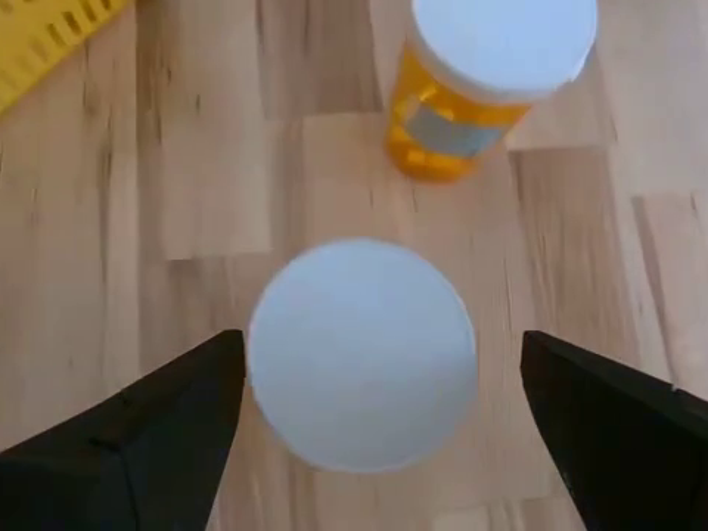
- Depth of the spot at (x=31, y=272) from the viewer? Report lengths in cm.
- Roughly 15.3 centimetres
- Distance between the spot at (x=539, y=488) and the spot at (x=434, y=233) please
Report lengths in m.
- Roughly 0.089 metres
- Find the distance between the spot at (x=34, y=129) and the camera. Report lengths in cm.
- Roughly 16.3 centimetres
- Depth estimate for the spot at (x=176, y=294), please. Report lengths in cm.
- Roughly 15.6 centimetres
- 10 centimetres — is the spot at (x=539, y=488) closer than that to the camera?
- No
